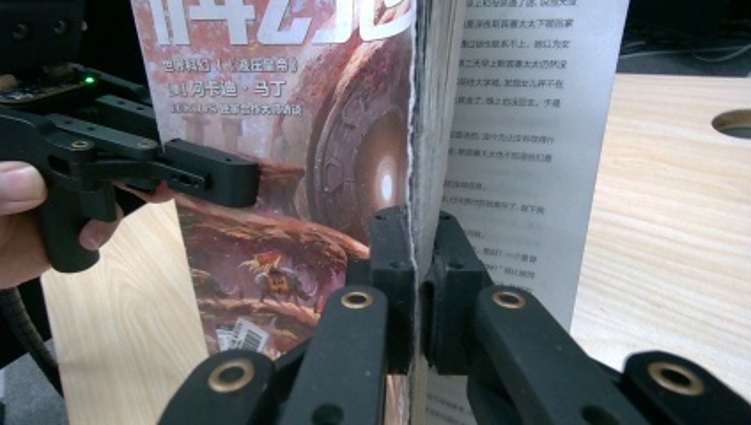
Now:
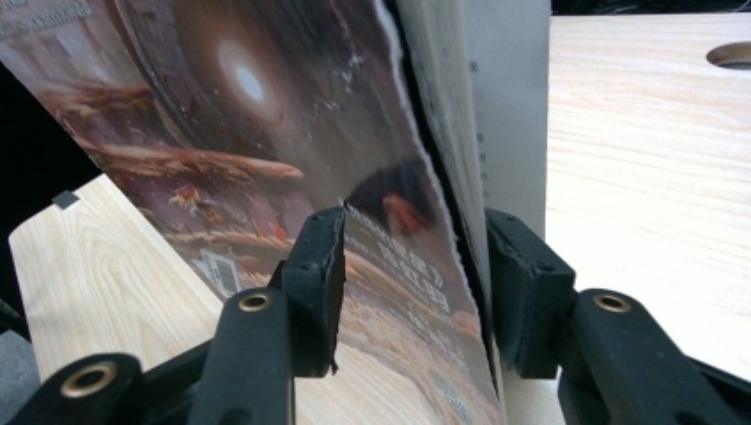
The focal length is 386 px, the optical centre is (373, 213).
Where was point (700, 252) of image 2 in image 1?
[708, 331]
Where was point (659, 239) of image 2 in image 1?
[667, 315]
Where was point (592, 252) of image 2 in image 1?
[601, 325]
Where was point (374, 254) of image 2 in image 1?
hidden
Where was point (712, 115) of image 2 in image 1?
[719, 186]
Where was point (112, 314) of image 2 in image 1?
[139, 363]
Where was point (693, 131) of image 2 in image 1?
[700, 202]
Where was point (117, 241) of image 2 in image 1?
[144, 286]
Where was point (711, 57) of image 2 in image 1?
[716, 122]
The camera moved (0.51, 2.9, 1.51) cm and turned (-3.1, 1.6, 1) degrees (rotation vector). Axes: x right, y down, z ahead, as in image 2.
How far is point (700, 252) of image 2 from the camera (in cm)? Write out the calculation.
Same point in image 1: (708, 331)
Lens distortion: small
With the camera's turn undone = (708, 331) rotated by (3.1, -1.6, -1) degrees = (687, 301)
Parallax in y = 301 − 252 = 49 px
Pixels from centre = 301 − 213 = 88 px
Depth = (focal length × move down − pixels from centre × move ahead) ÷ parallax = (386 × 2.9 − 88 × 1.51) ÷ 49 = (1119.4 − 132.88) ÷ 49 = 986.52 ÷ 49 = 20.1 cm
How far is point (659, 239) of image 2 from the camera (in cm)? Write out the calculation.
Same point in image 1: (667, 315)
Lens distortion: small
With the camera's turn undone = (667, 315) rotated by (3.1, -1.6, -1) degrees = (648, 286)
Parallax in y = 286 − 239 = 47 px
Pixels from centre = 286 − 213 = 73 px
Depth = (focal length × move down − pixels from centre × move ahead) ÷ parallax = (386 × 2.9 − 73 × 1.51) ÷ 47 = (1119.4 − 110.23) ÷ 47 = 1009.17 ÷ 47 = 21.5 cm
